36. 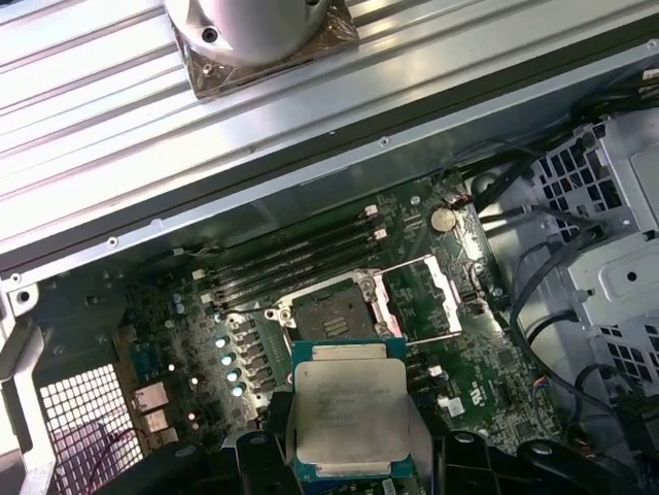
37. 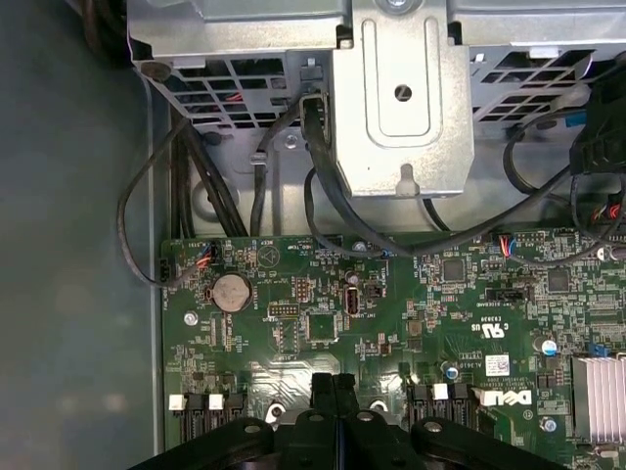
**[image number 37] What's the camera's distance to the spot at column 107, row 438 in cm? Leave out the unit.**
16.2

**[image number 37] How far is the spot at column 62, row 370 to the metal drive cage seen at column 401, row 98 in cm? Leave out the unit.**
15.3

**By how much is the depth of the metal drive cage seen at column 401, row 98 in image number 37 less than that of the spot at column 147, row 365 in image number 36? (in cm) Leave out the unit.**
19.1

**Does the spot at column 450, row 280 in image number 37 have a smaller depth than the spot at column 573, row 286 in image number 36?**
yes

